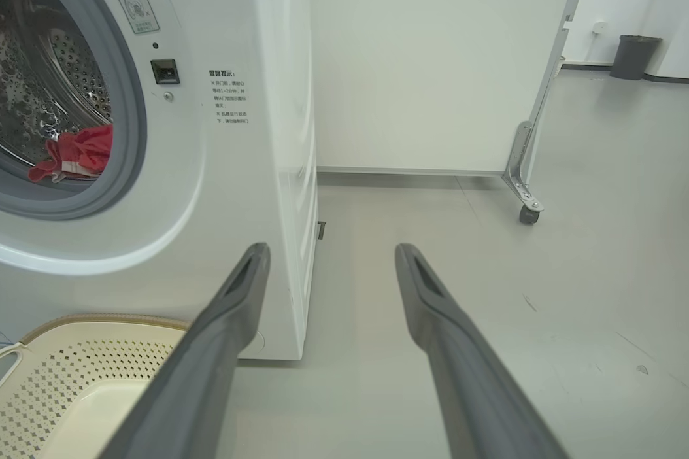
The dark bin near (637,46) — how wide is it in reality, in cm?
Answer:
approximately 21.8 centimeters
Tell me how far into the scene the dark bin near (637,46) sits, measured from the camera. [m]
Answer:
approximately 1.993 meters
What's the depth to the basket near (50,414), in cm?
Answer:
approximately 44.5 centimeters
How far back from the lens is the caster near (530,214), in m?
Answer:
approximately 0.843 meters
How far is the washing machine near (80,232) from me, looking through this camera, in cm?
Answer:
approximately 39.3 centimeters
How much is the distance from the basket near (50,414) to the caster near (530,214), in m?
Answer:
approximately 1.076 meters
